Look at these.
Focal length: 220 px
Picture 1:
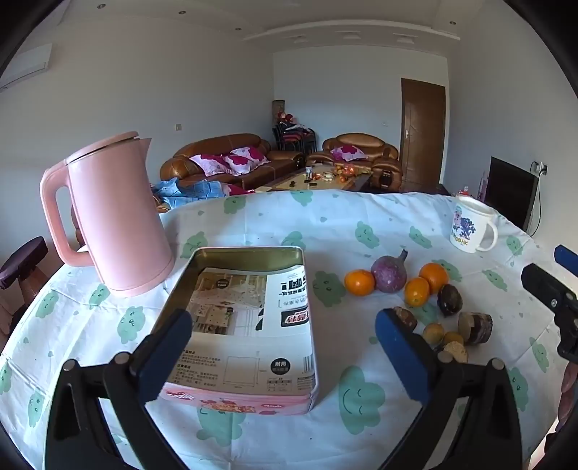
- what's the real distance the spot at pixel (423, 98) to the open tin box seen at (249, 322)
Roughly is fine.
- 459 cm
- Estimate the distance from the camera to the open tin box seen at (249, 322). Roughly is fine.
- 24 cm
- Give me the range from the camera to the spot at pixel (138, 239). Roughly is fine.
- 27 cm
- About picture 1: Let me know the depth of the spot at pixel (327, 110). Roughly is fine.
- 363 cm
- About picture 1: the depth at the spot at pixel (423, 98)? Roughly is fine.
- 274 cm
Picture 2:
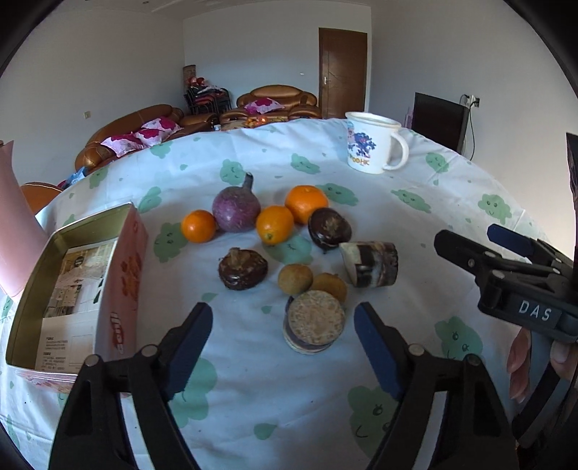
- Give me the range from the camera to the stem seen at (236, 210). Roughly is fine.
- 20 cm
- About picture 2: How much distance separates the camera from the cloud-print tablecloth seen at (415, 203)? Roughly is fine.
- 28 cm
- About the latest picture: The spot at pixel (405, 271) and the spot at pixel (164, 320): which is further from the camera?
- the spot at pixel (405, 271)
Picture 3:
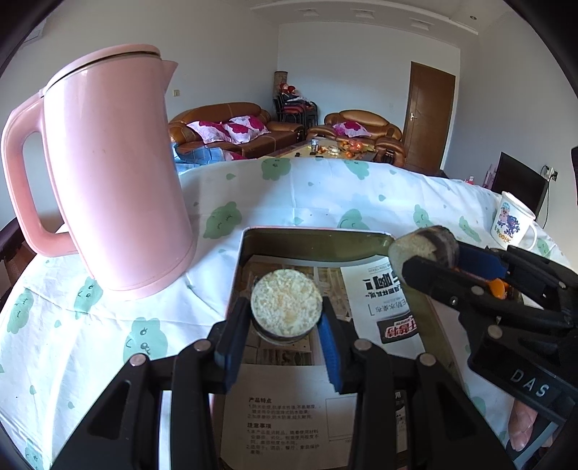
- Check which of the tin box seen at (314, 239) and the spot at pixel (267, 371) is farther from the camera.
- the tin box seen at (314, 239)
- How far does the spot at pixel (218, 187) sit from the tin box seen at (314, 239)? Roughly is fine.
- 17 cm
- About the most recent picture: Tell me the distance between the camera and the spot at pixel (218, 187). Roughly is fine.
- 30 cm
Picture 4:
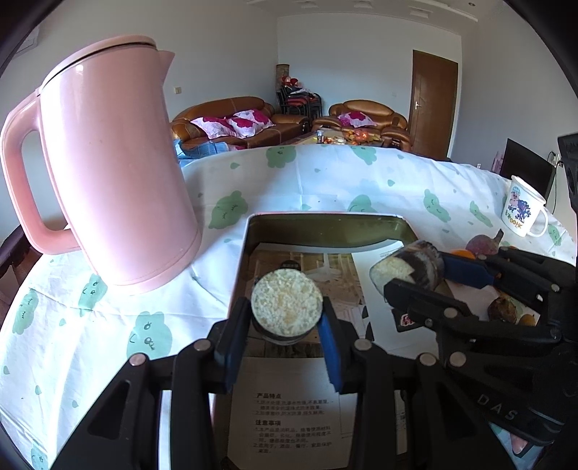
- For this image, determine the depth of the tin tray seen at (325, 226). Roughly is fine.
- 20 cm
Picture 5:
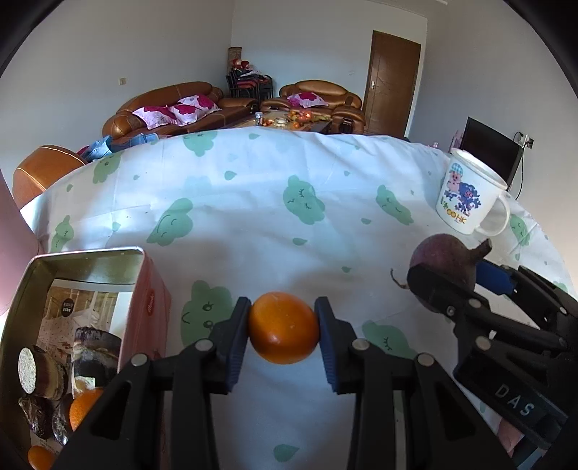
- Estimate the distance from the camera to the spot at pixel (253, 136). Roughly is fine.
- 24 cm
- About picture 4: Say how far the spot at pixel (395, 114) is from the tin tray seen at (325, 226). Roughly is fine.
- 387 cm
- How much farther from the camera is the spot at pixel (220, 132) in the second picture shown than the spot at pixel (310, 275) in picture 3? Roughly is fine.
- 13 cm
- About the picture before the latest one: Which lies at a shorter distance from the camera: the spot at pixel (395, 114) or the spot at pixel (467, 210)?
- the spot at pixel (467, 210)
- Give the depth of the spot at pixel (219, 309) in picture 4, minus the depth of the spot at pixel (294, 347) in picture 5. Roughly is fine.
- 8 cm
